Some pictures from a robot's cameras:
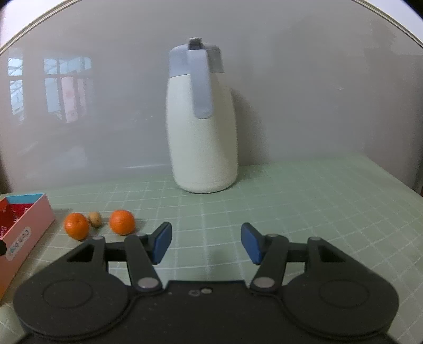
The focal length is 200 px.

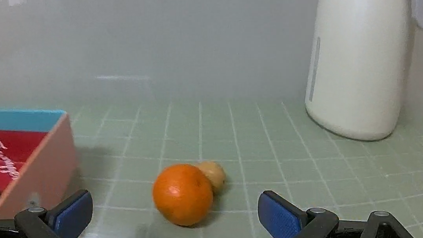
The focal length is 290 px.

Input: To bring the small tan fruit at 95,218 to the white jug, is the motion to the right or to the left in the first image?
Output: Right
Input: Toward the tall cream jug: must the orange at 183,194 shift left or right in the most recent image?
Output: Right
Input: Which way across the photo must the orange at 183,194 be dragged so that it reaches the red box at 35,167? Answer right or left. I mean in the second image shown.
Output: Left
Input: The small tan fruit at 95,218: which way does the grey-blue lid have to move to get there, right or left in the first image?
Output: Left
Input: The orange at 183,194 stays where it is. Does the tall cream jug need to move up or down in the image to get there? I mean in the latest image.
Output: Down
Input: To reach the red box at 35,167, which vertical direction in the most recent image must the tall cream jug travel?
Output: Down
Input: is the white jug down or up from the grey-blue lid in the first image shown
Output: Down
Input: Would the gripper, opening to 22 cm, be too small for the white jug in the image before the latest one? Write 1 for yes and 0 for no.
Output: 0
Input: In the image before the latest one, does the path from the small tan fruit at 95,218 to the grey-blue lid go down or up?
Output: Up
